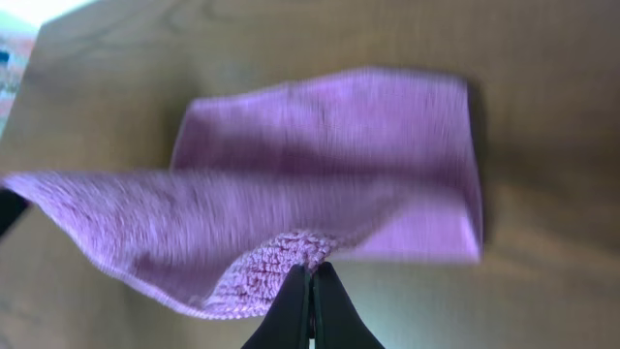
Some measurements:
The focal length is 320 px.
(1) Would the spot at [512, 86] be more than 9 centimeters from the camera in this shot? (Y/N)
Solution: Y.
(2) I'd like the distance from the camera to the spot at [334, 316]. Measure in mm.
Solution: 65 millimeters.
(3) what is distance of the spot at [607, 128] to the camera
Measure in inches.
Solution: 6.5 inches.
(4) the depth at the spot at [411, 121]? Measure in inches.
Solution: 8.5 inches.
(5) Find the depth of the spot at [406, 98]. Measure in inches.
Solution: 8.7 inches.
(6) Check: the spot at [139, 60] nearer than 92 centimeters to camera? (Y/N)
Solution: Y.
